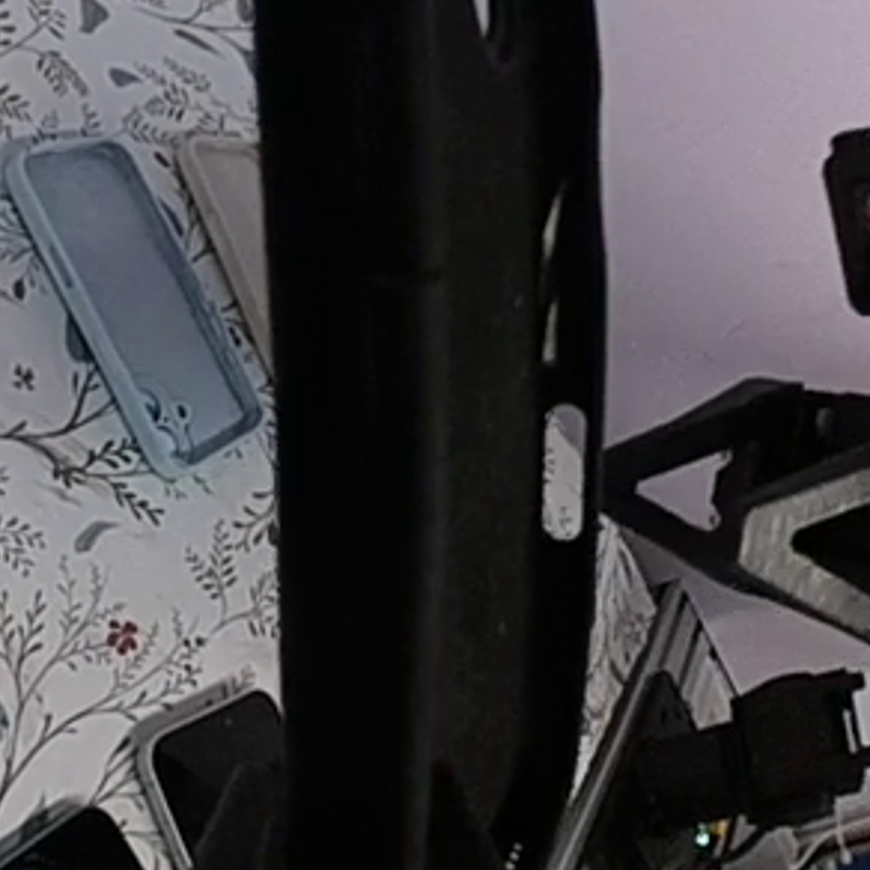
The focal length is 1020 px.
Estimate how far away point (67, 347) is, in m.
0.392
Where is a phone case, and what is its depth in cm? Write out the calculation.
Pixel: (150, 326)
Edge pixels: (54, 146), (215, 452)
Apparent size = √((215 − 54)² + (452 − 146)²) = 346 px
True size ≈ 15.1 cm
Distance = focal length × true size ÷ apparent size = 1020 × 15.1 ÷ 346 = 44.5 cm
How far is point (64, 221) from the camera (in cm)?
41.8
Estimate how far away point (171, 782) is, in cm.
32.3
